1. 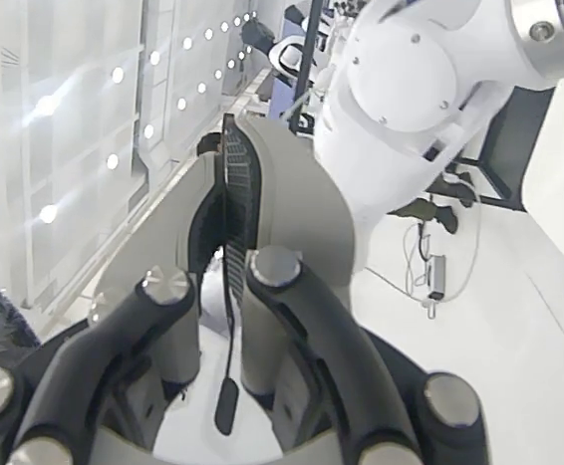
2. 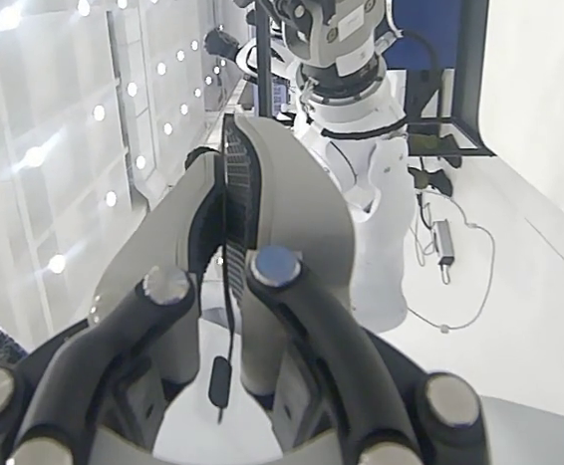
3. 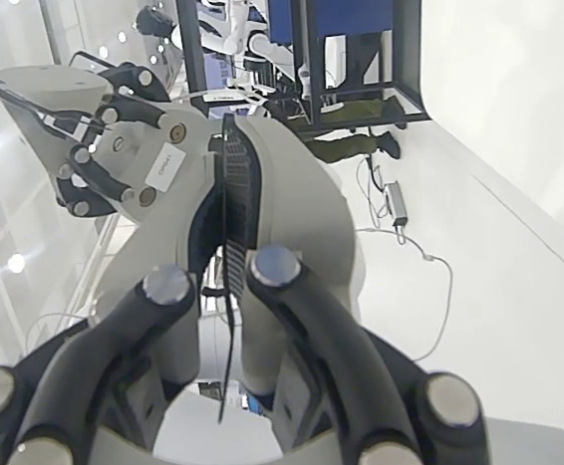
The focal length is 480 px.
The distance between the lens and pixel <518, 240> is 1.85 meters.
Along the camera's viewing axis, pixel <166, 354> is 0.09 meters out.
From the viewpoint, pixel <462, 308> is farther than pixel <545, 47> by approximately 1.95 meters.
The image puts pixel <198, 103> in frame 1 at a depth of 7.70 meters.
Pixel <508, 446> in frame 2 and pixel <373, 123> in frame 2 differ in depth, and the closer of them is pixel <373, 123> in frame 2.
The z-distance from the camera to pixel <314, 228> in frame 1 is 0.10 meters.
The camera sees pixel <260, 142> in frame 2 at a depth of 0.11 meters.
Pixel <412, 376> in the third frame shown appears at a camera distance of 0.09 meters.
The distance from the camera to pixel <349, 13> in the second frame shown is 0.32 meters.
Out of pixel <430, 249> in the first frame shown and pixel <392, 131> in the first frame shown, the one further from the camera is pixel <430, 249> in the first frame shown.
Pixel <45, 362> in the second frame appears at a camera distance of 0.08 meters.
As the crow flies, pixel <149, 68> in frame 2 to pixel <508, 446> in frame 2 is 7.41 meters.
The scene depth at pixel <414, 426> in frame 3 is 0.08 meters.
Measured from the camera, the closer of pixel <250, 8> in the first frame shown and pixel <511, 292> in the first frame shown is pixel <511, 292> in the first frame shown.
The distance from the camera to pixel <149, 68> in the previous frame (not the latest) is 7.07 meters.
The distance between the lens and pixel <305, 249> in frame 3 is 0.10 meters.
